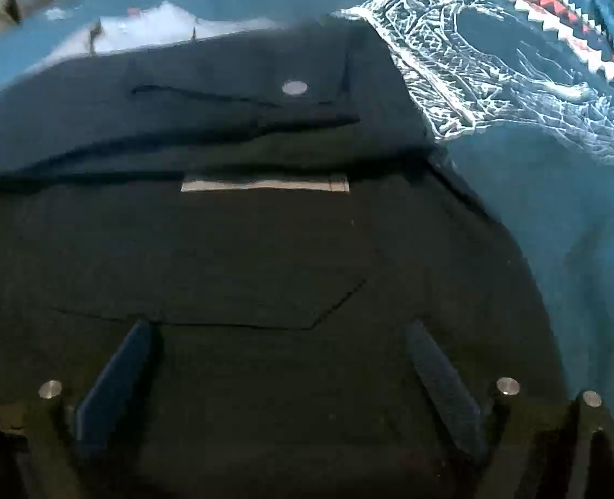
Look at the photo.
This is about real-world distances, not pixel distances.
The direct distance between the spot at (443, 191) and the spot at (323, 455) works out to 11.4 cm.
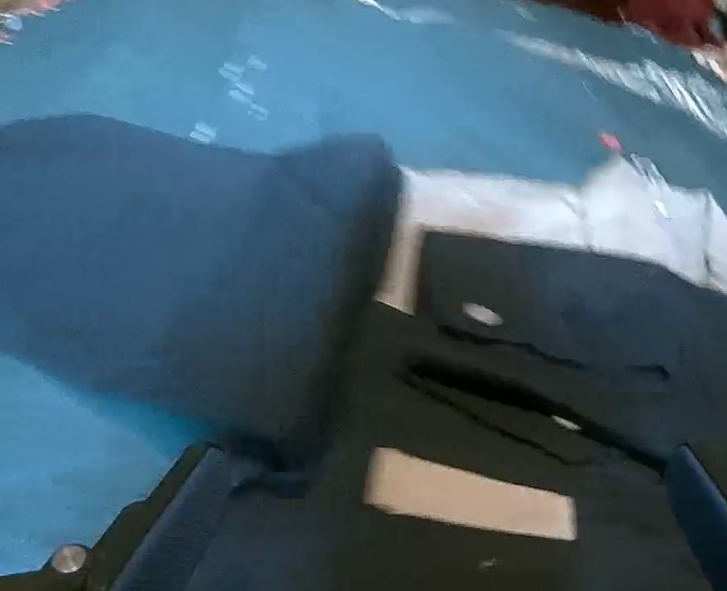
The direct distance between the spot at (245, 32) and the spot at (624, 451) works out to 51.7 cm.
